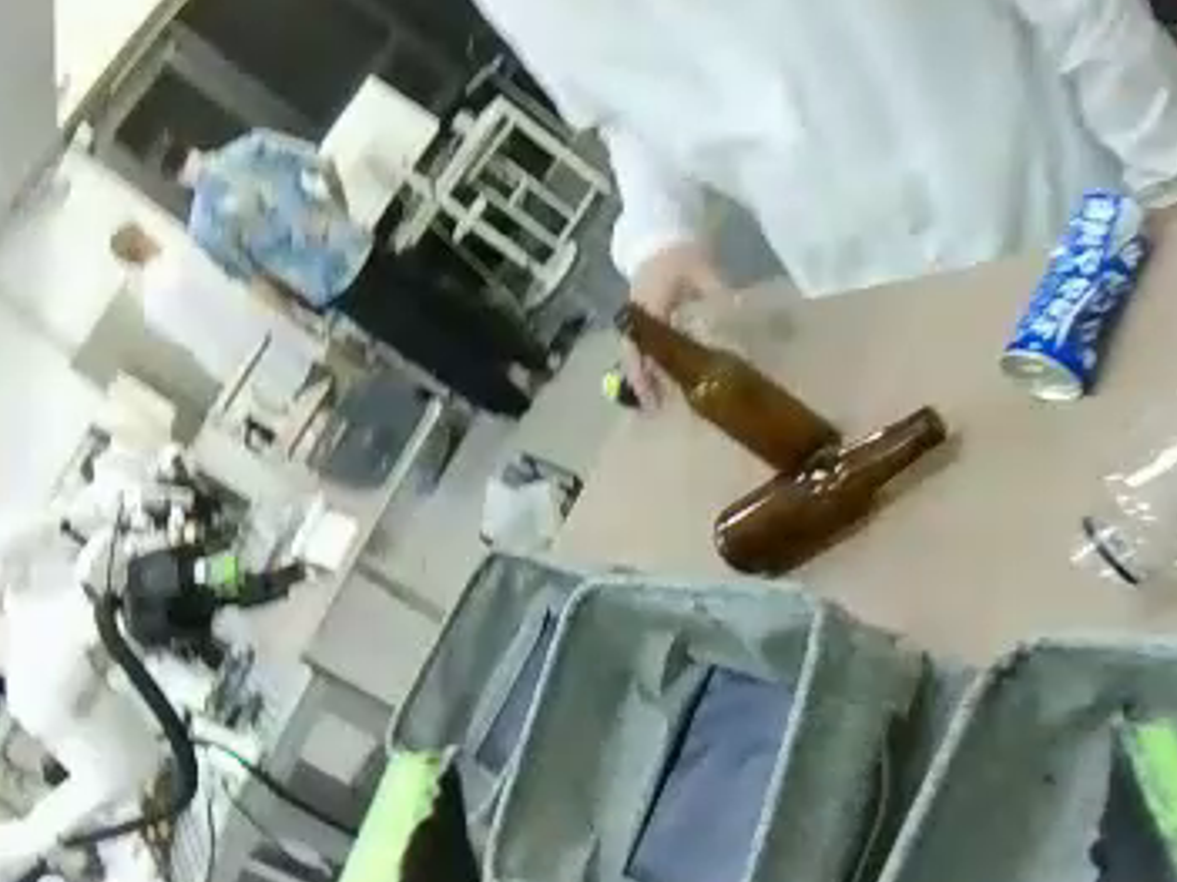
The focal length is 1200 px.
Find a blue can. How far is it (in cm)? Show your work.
Position in the image: (1091, 276)
Endpoints: (1036, 395), (1126, 196)
Size in the image = sqrt((1126 - 1036)^2 + (395 - 196)^2) = 218 px
Physical size: about 13.5 cm
Distance from the camera = focal length * physical size / size in the image = 1200 * 13.5 / 218 = 74.3 cm
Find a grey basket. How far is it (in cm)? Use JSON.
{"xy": [699, 806], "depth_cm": 76.3}
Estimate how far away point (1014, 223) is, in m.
0.984
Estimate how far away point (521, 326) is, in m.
5.475
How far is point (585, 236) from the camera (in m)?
5.859
